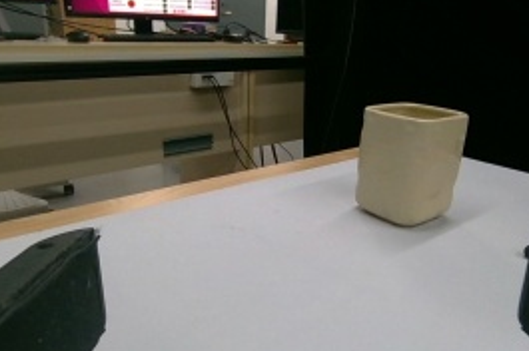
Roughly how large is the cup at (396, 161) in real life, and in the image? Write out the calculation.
Physical span ≈ 9.8 cm
Edge pixels: (359, 155), (457, 172)
Span in the image = √((457 − 359)² + (172 − 155)²) = 99 px
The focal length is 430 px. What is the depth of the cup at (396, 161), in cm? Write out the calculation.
Depth = focal length × physical span ÷ span in the image = 430 × 9.8 ÷ 99 = 42.6 cm
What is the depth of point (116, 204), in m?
0.516
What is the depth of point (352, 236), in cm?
41.2
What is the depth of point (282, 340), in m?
0.273
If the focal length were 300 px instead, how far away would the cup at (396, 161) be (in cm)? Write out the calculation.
Depth = focal length × physical span ÷ span in the image = 300 × 9.8 ÷ 99 = 29.7 cm
